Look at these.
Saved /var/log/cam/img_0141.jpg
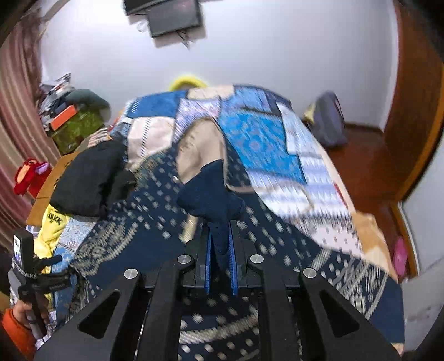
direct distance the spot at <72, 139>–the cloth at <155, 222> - 152.9 centimetres
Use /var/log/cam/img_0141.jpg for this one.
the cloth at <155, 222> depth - 29.3 centimetres
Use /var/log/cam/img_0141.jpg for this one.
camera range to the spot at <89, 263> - 23.8 centimetres
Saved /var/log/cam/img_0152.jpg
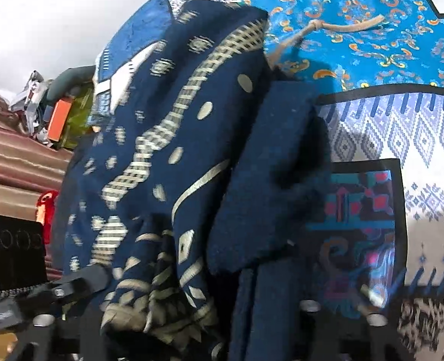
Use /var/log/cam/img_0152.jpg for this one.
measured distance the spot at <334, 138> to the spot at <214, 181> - 8.4 centimetres
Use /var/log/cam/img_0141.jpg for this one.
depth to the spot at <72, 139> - 110.4 centimetres
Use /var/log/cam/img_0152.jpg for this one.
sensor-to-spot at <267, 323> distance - 5.9 centimetres
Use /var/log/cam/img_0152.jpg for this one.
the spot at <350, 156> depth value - 12.0 centimetres
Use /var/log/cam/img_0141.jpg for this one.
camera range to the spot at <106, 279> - 20.7 centimetres
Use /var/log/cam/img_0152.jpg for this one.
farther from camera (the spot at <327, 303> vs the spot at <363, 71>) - The spot at <363, 71>
